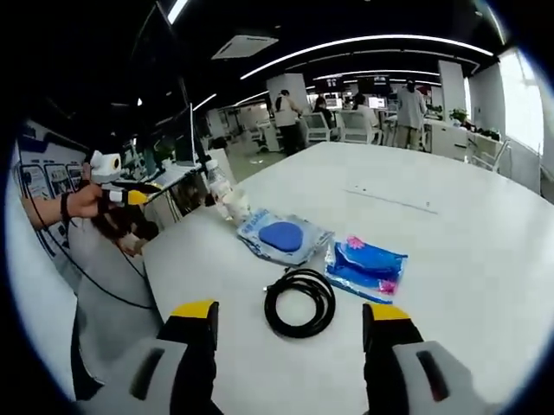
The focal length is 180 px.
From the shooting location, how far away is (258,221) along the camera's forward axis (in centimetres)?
45.3

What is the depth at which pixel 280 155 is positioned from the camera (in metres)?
3.764

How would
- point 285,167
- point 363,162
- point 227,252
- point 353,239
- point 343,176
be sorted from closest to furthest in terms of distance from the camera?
point 353,239 < point 227,252 < point 343,176 < point 363,162 < point 285,167

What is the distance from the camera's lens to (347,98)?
2.807 metres

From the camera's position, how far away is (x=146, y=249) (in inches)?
19.21

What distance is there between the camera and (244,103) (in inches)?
172.63

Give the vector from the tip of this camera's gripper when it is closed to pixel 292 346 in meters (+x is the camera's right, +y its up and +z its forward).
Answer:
(-0.003, -0.123, 0.079)

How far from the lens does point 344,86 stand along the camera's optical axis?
8.856ft

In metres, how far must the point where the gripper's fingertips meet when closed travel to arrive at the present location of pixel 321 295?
0.158

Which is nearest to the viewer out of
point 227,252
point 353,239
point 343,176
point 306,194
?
point 353,239

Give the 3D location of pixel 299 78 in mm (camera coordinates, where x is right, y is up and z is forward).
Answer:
(353, 3501, 3617)

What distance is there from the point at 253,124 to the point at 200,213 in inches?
191.44

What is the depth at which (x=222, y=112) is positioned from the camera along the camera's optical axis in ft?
14.468

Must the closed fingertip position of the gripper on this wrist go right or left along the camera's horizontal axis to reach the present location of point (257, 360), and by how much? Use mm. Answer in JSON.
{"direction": "left", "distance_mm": 50}

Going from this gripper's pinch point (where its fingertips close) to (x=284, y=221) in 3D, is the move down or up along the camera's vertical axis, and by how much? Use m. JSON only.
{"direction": "up", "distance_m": 0.044}

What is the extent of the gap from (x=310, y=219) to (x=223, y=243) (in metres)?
0.224

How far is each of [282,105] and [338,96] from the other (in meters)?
1.117

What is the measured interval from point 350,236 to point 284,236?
13.9 centimetres

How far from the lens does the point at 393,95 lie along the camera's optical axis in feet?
7.207

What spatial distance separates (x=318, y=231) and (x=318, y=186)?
24.8 cm

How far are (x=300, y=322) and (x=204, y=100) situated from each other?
18.636 feet

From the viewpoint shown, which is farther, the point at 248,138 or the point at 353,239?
the point at 248,138

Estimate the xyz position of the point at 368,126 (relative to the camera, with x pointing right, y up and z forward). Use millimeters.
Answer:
(1175, 1292, 2188)

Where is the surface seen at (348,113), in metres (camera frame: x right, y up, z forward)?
(0.928, 1.539, 2.290)

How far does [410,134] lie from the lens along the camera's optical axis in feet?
6.701

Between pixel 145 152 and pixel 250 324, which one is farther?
pixel 145 152

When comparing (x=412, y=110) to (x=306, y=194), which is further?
(x=412, y=110)
